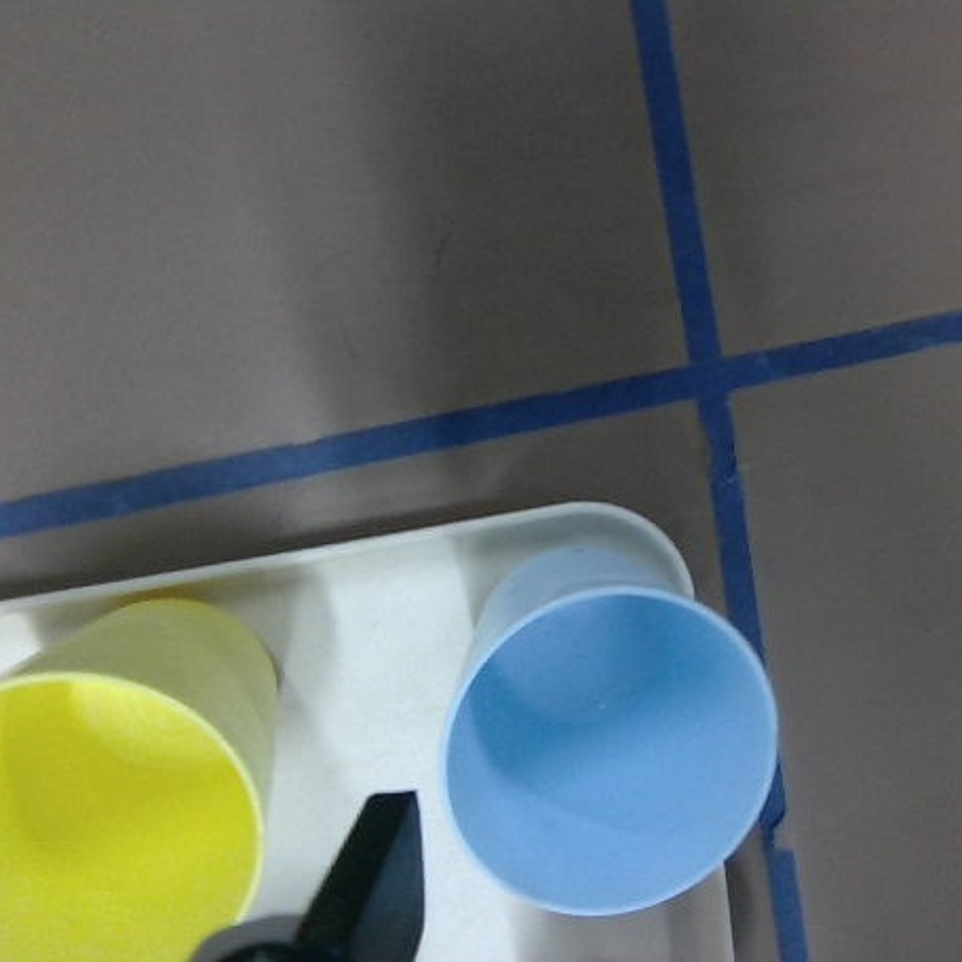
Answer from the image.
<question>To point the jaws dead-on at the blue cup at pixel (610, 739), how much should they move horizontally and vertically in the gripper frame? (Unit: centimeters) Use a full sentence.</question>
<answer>The in-plane displacement from the gripper axis to the blue cup at pixel (610, 739) amounts to 1.8 cm left and 3.7 cm down.</answer>
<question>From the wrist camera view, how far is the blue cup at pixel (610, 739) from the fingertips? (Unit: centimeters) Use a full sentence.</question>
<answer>The gap between the jaw tips and the blue cup at pixel (610, 739) is about 12.6 cm.</answer>
